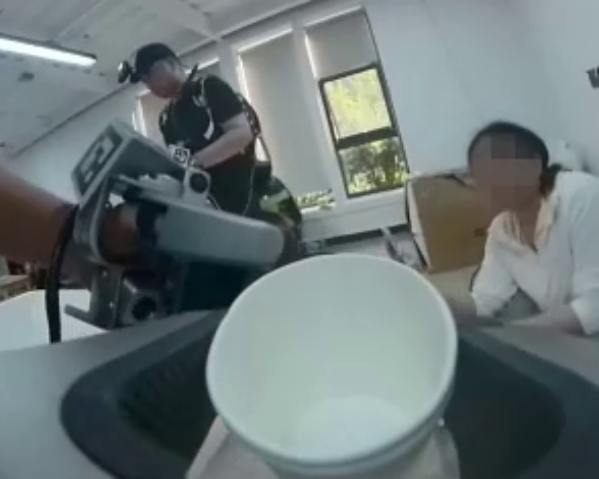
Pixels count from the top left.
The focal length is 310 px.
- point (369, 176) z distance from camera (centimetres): 326.4
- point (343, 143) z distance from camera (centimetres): 324.5
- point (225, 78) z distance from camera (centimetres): 325.6
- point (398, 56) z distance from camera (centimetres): 257.8
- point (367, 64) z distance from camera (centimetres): 285.2
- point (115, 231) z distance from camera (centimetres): 19.3
